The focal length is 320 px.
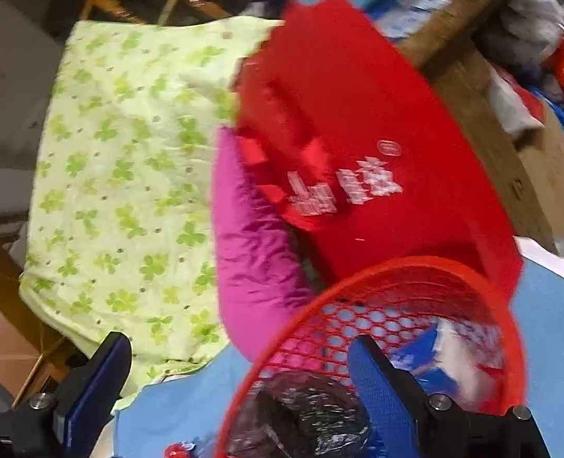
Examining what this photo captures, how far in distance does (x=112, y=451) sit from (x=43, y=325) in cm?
70.2

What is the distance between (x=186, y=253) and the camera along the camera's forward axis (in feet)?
3.715

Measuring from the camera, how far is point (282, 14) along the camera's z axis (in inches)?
23.62

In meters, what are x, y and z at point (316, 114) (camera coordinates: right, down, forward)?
(0.035, -0.106, 0.285)

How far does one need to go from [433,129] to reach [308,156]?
0.412ft

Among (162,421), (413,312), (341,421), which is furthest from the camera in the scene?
(162,421)

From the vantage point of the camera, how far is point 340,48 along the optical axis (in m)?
0.217

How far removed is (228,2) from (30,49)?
2.212 metres

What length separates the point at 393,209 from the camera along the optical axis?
28.6 cm

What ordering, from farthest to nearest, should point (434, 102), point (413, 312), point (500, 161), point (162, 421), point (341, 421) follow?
point (162, 421) → point (500, 161) → point (413, 312) → point (434, 102) → point (341, 421)

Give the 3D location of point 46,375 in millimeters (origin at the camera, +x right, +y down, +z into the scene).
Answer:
(-945, 602, 937)

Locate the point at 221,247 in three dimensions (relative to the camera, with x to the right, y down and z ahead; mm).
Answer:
(-93, 28, 486)

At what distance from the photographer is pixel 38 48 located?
6.522ft

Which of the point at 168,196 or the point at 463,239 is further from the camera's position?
the point at 168,196

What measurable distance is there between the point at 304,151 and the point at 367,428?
0.250 metres

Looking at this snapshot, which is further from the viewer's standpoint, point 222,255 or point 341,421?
point 222,255

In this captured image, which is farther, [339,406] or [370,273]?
[370,273]

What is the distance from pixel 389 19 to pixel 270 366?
545 mm

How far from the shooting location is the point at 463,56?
0.448 m

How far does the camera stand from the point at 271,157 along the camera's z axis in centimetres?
41.5

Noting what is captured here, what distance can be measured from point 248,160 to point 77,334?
3.923ft

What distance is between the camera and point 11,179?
267.7 cm

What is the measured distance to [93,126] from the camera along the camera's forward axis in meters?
1.101
